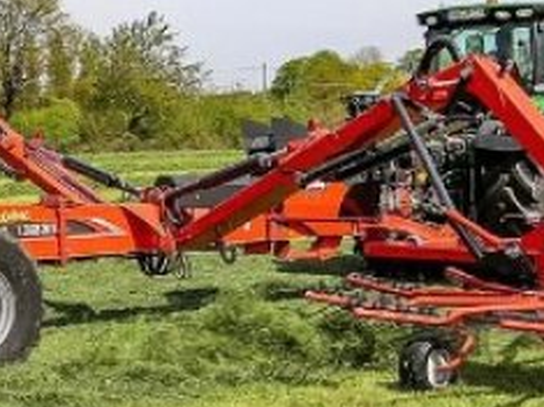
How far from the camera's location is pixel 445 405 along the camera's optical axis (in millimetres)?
7139

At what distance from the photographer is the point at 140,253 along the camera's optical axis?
30.8ft

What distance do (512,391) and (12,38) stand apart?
4600cm

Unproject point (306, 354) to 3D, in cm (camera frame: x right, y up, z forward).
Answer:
(19, -85, 829)

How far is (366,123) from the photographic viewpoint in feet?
28.1

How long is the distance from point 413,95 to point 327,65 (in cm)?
5538

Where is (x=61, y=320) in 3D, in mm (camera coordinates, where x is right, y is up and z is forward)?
(-1461, -816, 10016)

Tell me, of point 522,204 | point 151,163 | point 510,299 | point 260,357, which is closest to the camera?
point 510,299

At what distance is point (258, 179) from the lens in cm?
912

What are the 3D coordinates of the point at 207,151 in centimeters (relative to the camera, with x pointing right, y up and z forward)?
(-174, 139, 3896)

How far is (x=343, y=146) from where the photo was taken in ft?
28.3

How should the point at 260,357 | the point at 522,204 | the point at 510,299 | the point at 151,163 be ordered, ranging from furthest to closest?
the point at 151,163 > the point at 522,204 > the point at 260,357 > the point at 510,299

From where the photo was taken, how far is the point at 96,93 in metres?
46.4

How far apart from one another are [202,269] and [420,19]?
2971 millimetres

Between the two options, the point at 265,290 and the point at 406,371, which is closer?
the point at 406,371

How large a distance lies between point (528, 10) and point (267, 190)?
345 centimetres

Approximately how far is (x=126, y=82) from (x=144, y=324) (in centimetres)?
3691

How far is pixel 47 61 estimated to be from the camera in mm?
51227

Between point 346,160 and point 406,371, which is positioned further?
point 346,160

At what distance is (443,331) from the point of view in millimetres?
7710

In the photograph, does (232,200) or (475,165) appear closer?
(232,200)

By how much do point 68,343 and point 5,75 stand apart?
4351cm

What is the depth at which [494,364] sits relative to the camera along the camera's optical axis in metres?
8.16
